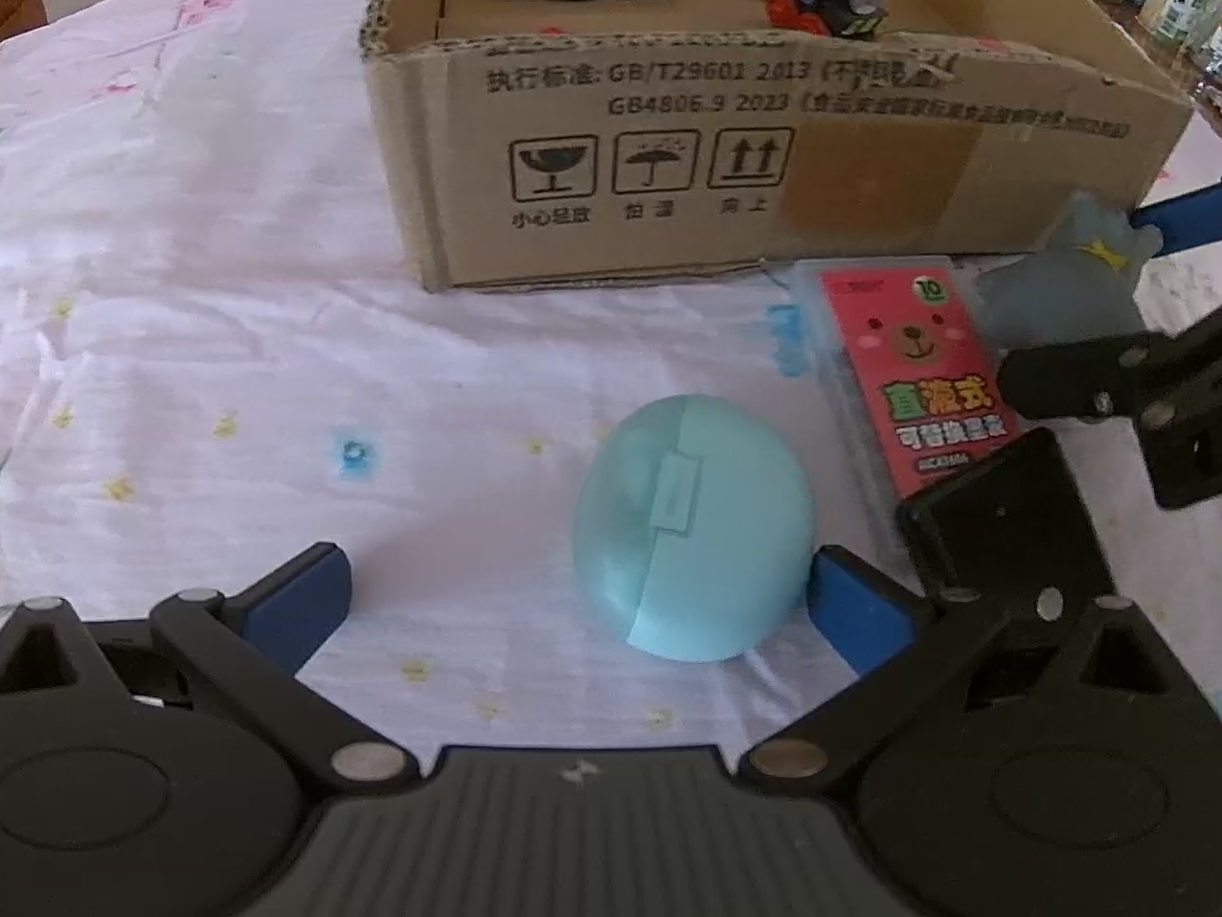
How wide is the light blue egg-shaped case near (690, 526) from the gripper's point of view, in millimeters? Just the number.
47
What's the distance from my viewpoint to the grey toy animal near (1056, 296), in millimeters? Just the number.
155
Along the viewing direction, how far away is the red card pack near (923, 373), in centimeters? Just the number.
17.2
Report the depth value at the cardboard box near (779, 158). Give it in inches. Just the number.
6.5
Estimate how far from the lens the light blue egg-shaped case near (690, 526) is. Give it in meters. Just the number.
0.132
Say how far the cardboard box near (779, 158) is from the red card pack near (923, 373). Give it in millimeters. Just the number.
67
